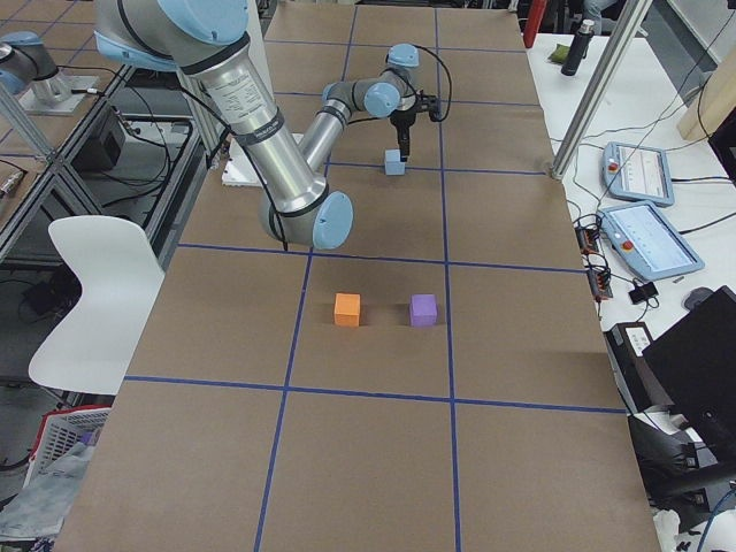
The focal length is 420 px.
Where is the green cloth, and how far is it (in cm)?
(559, 55), 203.3 cm
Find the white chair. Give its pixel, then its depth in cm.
(116, 263), 153.1 cm
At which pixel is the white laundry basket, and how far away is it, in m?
(66, 444), 1.649 m
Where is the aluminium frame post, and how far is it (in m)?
(630, 18), 1.018 m
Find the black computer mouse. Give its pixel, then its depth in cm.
(695, 296), 128.0 cm
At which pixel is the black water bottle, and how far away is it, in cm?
(579, 47), 190.4 cm
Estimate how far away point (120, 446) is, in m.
0.944
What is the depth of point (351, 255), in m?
1.248
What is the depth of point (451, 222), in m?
1.325
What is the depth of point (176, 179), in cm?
245.6
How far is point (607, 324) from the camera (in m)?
1.230
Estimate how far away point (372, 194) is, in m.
1.392
